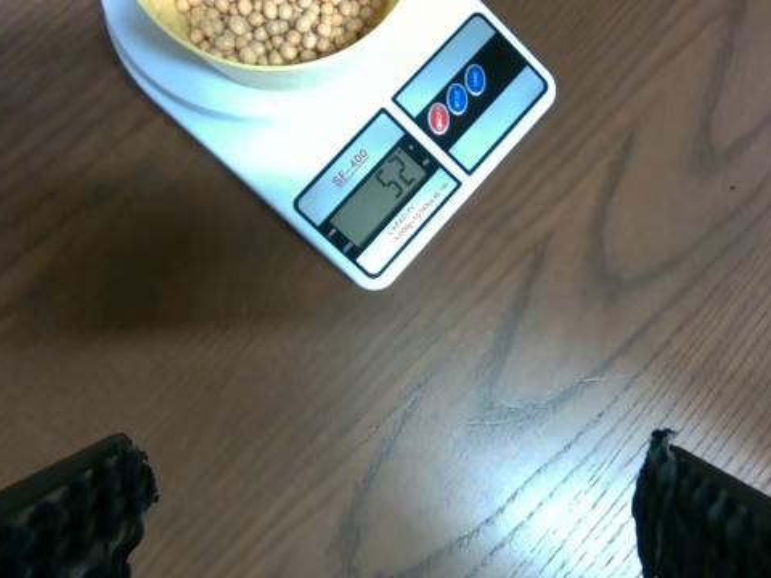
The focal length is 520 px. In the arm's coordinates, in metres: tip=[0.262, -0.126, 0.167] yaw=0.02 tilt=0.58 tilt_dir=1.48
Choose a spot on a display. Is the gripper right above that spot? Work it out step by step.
Display: at (384, 191)
Spot straight below the gripper: (370, 396)
Gap right in the image ≈ 0.005 m
Gap up in the image ≈ 0.103 m
Image right, in the arm's axes = (cos(yaw), sin(yaw)) = (cos(0.02), sin(0.02)) = (1.000, 0.020)
Image up, in the arm's axes = (-sin(yaw), cos(yaw)) = (-0.020, 1.000)
Move = gap right × image right + gap up × image up = 0.005 × (1.000, 0.020) + 0.103 × (-0.020, 1.000) = (0.003, 0.103) m
Goal = tip + move = (0.262, -0.126) + (0.003, 0.103) = (0.265, -0.023) m
Distance to move = √(0.003² + 0.103²) = 0.103 m
Lined up (within 0.02 m)? 0.103 ≥ 0.02, so no
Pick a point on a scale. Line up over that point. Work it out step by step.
Scale: at (367, 151)
Spot straight below the gripper: (370, 396)
Gap right in the image ≈ -0.005 m
Gap up in the image ≈ 0.122 m
Image right, in the arm's axes = (cos(yaw), sin(yaw)) = (cos(0.02), sin(0.02)) = (1.000, 0.020)
Image up, in the arm's axes = (-sin(yaw), cos(yaw)) = (-0.020, 1.000)
Move = gap right × image right + gap up × image up = -0.005 × (1.000, 0.020) + 0.122 × (-0.020, 1.000) = (-0.007, 0.122) m
Goal = tip + move = (0.262, -0.126) + (-0.007, 0.122) = (0.255, -0.004) m
Distance to move = √((-0.007)² + 0.122²) = 0.122 m
Lined up to begin with (within 0.02 m)? 0.122 ≥ 0.02, so no
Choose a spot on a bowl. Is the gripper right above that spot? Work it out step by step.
Bowl: at (291, 77)
Spot straight below the gripper: (370, 396)
Gap right in the image ≈ -0.038 m
Gap up in the image ≈ 0.141 m
Image right, in the arm's axes = (cos(yaw), sin(yaw)) = (cos(0.02), sin(0.02)) = (1.000, 0.020)
Image up, in the arm's axes = (-sin(yaw), cos(yaw)) = (-0.020, 1.000)
Move = gap right × image right + gap up × image up = -0.038 × (1.000, 0.020) + 0.141 × (-0.020, 1.000) = (-0.041, 0.140) m
Goal = tip + move = (0.262, -0.126) + (-0.041, 0.140) = (0.221, 0.014) m
Distance to move = √((-0.041)² + 0.140²) = 0.146 m
Lined up (within 0.02 m)? 0.146 ≥ 0.02, so no
